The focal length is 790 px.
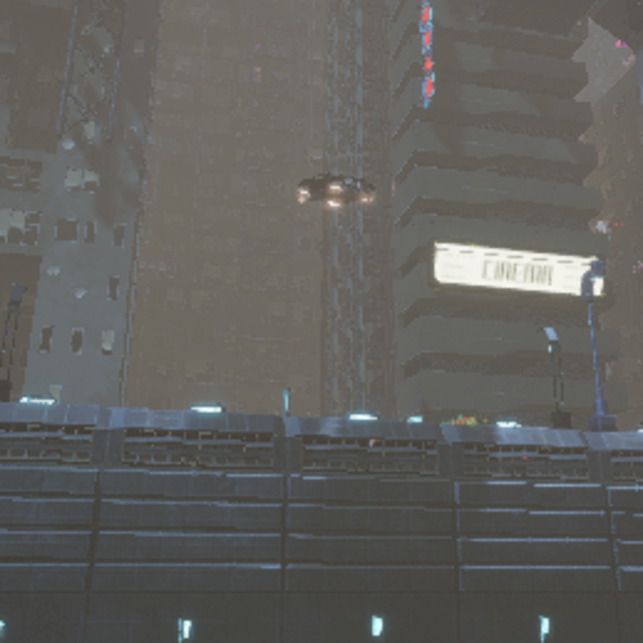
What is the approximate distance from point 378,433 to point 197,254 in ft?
144

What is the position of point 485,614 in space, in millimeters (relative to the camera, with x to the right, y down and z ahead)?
(5536, 9776, 27672)

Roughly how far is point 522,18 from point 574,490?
3085 centimetres

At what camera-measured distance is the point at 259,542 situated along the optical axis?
86.5 ft

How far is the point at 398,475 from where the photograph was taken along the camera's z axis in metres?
28.5

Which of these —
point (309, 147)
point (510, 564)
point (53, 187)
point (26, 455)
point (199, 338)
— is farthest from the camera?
point (309, 147)

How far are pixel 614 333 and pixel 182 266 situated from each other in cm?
3784

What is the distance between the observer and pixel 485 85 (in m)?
49.6

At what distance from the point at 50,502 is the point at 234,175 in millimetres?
51271

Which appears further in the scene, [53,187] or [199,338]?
[199,338]

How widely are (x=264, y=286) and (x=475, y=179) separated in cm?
2960

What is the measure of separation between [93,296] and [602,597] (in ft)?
90.6

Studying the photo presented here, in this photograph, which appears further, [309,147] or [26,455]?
[309,147]

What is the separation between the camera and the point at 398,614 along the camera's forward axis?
2700 centimetres

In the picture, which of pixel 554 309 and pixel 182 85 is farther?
pixel 182 85

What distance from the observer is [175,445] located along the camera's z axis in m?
27.2

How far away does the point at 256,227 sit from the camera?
71.8 metres

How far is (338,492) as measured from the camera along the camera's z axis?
1078 inches

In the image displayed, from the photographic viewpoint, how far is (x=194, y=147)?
2851 inches

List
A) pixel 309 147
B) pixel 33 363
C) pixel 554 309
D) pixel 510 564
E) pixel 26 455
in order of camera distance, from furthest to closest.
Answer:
pixel 309 147 → pixel 554 309 → pixel 33 363 → pixel 510 564 → pixel 26 455

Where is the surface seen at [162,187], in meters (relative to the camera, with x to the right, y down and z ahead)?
(-14.93, -12.83, 73.84)

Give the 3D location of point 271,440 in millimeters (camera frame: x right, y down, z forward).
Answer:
(-1728, 4003, 27906)

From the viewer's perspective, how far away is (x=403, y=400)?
44.6 meters
